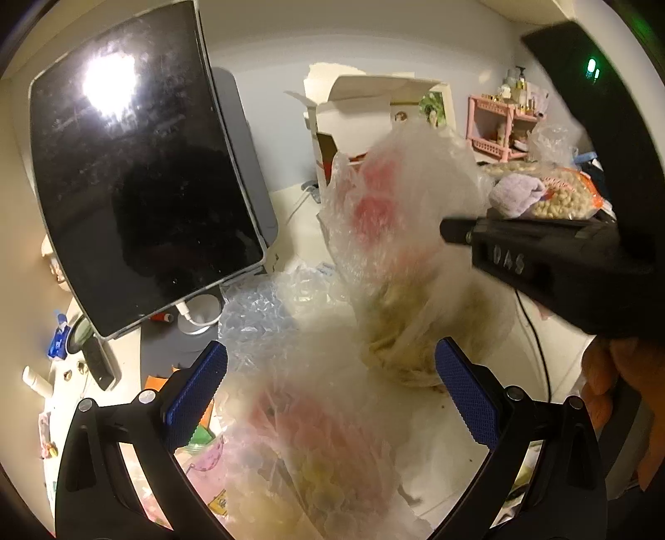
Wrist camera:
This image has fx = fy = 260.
### Where along the depth axis is the point at (260,322), counting from the camera?
27.6 centimetres.

### how far away is the point at (270,290) from the camera in this shot
31.7 centimetres.

### I want to know how far the point at (174,108) is from the camera.
16.4 centimetres.

### Distance from camera to the point at (274,408) minus distance to the point at (213,456): what is it?
4.5 centimetres.

### Is it the case that the point at (323,152) lies farther from the camera than the point at (408,435)? True or false?
True.

### Measure how far the point at (323,152) and the point at (260,322) are from each other.
21.8 centimetres.

